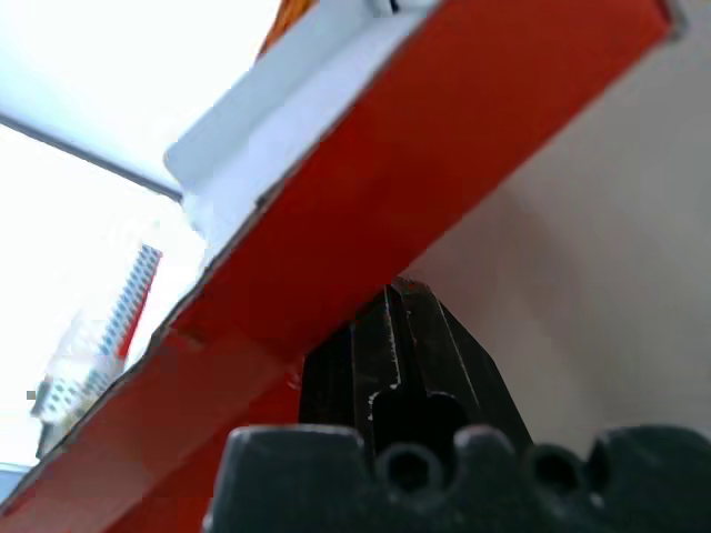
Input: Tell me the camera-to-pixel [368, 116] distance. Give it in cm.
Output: 7.4cm
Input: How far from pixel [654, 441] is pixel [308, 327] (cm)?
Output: 4.7cm
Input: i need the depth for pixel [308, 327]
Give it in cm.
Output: 6.7cm
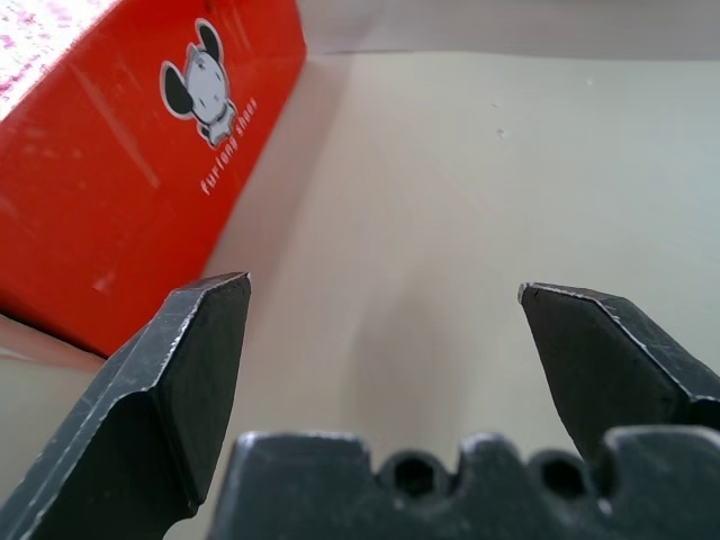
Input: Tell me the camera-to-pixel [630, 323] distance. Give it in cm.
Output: 7.0cm
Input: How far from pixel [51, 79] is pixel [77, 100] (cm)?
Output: 0.8cm
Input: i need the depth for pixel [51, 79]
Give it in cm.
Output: 10.8cm
